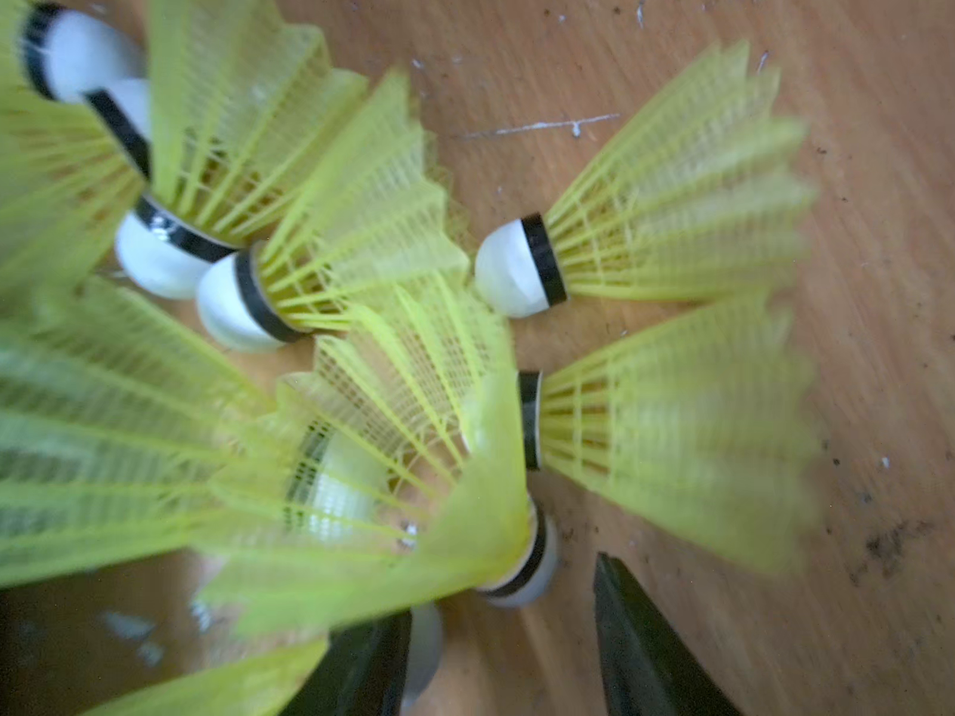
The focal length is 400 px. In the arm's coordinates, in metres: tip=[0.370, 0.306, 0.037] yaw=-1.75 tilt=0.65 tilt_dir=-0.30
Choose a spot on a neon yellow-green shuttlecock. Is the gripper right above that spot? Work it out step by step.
Neon yellow-green shuttlecock: pixel (27, 185)
Where the gripper would land: (482, 554)
Offset right in the picture ≈ -0.130 m
Offset up in the picture ≈ 0.095 m
Picture right, in the arm's axes = (cos(yaw), sin(yaw)) = (cos(-1.75), sin(-1.75)) = (-0.178, -0.984)
Picture up, in the arm's axes = (-sin(yaw), cos(yaw)) = (0.984, -0.178)
Move = offset right * picture right + offset up * picture up = -0.130 * (-0.178, -0.984) + 0.095 * (0.984, -0.178) = (0.117, 0.111) m
New position = tip + move = (0.370, 0.306) + (0.117, 0.111) = (0.487, 0.417) m
Length of the move = sqrt(0.117^2 + 0.111^2) = 0.161 m
Lined up (within 0.02 m)? 0.161 >= 0.02, so no
